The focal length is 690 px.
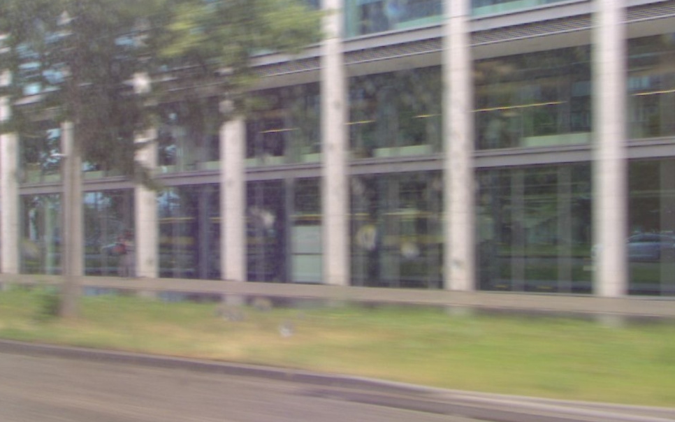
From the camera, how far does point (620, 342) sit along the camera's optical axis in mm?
9971

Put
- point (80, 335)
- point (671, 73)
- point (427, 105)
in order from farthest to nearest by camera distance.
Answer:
1. point (427, 105)
2. point (671, 73)
3. point (80, 335)

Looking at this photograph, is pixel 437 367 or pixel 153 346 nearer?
pixel 437 367

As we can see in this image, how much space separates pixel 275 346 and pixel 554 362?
340cm

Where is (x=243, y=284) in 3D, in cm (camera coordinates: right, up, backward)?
(-301, -224, -2161)

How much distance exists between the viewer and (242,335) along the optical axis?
10.2 meters

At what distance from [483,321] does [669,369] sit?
4.68 m

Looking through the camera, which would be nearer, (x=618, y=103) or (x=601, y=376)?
(x=601, y=376)

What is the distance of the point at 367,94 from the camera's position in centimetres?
2481

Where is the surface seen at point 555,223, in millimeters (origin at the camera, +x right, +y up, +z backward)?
(6107, -368, -20770)

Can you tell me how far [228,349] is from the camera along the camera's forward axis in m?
8.58

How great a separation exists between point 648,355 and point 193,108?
7842 millimetres

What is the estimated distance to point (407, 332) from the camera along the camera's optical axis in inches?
420

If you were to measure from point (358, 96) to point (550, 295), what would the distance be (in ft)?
27.9

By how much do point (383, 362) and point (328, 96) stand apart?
14.1m

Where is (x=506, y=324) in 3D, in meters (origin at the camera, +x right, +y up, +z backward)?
(2.90, -1.92, -12.52)

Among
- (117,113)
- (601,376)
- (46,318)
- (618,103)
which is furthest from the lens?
(618,103)

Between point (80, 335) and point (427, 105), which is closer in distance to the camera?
point (80, 335)

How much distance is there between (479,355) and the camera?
29.4ft

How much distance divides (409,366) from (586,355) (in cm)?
236

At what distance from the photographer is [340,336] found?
1029 cm

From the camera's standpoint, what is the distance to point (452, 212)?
65.3ft

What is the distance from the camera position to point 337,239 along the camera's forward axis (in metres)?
21.3
